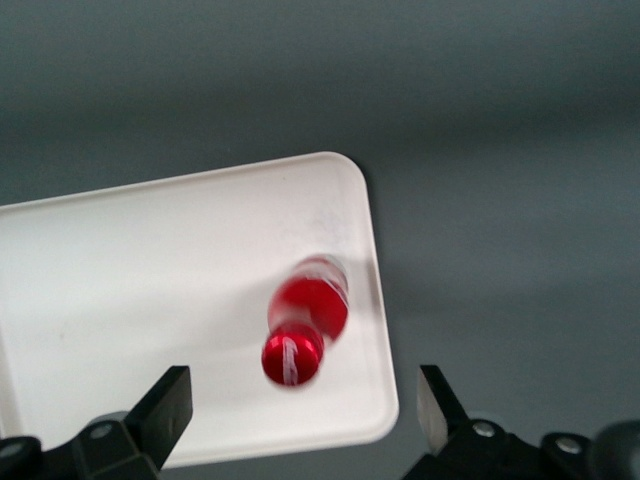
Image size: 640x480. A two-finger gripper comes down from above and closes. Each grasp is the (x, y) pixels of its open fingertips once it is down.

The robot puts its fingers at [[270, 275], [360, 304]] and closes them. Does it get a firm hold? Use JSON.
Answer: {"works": false, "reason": "slips"}

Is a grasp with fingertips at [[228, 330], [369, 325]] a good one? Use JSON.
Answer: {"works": true}

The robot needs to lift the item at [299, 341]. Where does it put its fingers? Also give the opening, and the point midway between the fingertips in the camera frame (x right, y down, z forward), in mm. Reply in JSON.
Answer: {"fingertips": [[241, 290], [365, 362]], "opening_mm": 76, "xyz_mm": [-11, 45, 202]}

